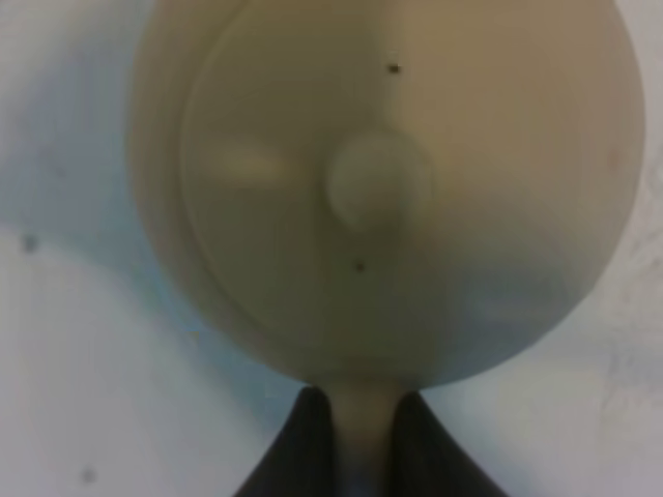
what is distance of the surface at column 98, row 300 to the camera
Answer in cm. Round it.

Approx. 21 cm

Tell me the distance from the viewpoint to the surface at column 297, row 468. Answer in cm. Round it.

Approx. 9 cm

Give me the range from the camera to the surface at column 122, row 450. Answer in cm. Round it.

Approx. 23 cm

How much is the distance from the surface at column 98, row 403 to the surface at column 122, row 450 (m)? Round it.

Approx. 0.02 m

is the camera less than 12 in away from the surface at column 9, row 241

Yes

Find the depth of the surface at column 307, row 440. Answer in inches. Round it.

Approx. 4 in

